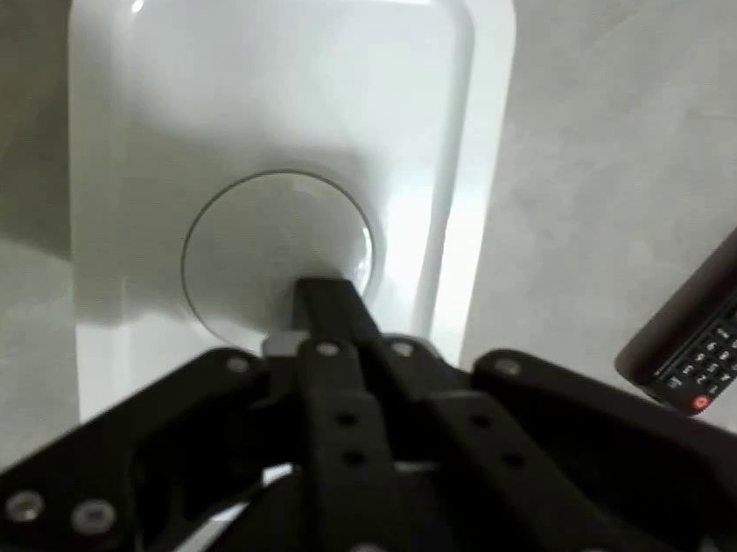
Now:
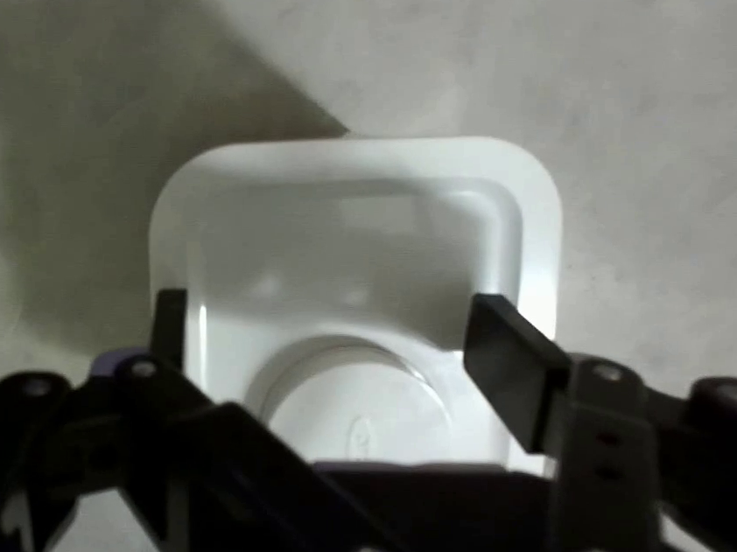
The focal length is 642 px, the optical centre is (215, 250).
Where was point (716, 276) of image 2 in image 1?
[596, 116]
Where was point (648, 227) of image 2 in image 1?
[533, 60]
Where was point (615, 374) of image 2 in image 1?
on the gripper
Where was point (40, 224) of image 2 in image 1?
out of view
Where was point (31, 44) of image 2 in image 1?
out of view
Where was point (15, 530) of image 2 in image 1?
on the gripper
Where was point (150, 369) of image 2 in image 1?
on the gripper
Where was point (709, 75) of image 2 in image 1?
out of view
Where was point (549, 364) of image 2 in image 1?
on the gripper
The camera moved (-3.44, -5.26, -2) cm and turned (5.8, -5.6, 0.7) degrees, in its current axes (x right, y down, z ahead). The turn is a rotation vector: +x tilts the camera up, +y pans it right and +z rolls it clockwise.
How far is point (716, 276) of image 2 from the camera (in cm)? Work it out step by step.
Match in image 1: (596, 116)
Lens distortion: small
Without the rotation = (596, 116) rotated by (-5.8, 5.6, -0.7) degrees = (677, 171)
Disparity in y = 171 - 276 = -105 px
Pixels from centre = 171 - 250 = -79 px
Depth = (focal length * move down - pixels from centre * move ahead) / disparity = (642 * (-5.26) - (-79) * (-2)) / (-105) = (-3376.92 - 158) / (-105) = -3534.92 / (-105) = 33.7 cm
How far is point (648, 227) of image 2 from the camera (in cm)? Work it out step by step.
Match in image 1: (533, 60)
Lens distortion: small
Without the rotation = (533, 60) rotated by (-5.8, 5.6, -0.7) degrees = (604, 116)
Disparity in y = 116 - 227 = -111 px
Pixels from centre = 116 - 250 = -134 px
Depth = (focal length * move down - pixels from centre * move ahead) / disparity = (642 * (-5.26) - (-134) * (-2)) / (-111) = (-3376.92 - 268) / (-111) = -3644.92 / (-111) = 32.8 cm
